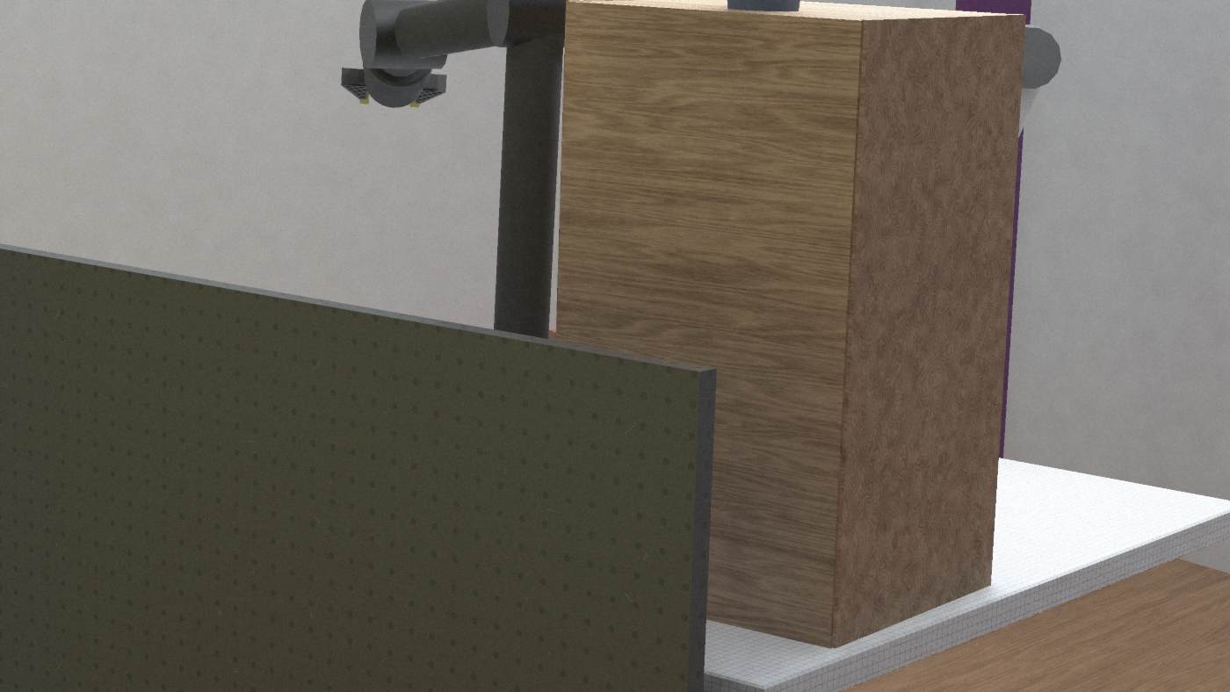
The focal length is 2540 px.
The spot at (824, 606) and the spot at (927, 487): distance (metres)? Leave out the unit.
0.16
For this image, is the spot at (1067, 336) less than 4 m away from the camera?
No.
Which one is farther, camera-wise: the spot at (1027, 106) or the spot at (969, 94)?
spot at (1027, 106)
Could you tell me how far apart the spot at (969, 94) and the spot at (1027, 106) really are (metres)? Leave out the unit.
0.60
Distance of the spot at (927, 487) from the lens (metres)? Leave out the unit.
2.12
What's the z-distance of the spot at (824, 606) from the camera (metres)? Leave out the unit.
2.03
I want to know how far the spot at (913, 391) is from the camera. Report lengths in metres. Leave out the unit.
2.08
